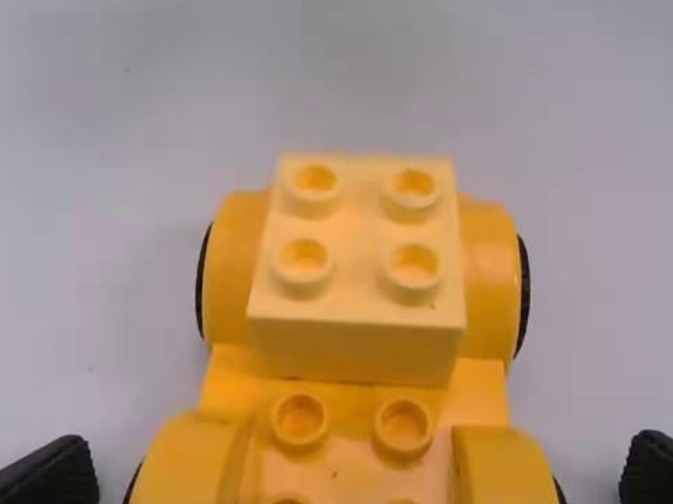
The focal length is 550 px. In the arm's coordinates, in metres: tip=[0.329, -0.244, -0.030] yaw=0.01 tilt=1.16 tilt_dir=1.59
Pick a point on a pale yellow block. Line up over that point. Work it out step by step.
Pale yellow block: at (355, 347)
Spot straight below the gripper: (361, 465)
Error right in the image ≈ 0.000 m
Error up in the image ≈ 0.011 m
Image right, in the arm's axes = (cos(yaw), sin(yaw)) = (cos(0.01), sin(0.01)) = (1.000, 0.010)
Image up, in the arm's axes = (-sin(yaw), cos(yaw)) = (-0.010, 1.000)
Move = error right · image right + error up · image up = 0.000 · (1.000, 0.010) + 0.011 · (-0.010, 1.000) = (0.000, 0.011) m
New position = tip + move = (0.329, -0.244) + (0.000, 0.011) = (0.329, -0.233) m
Distance to move = √(0.000² + 0.011²) = 0.011 m
Lined up before the move (within 0.02 m)? 0.011 < 0.02, so yes
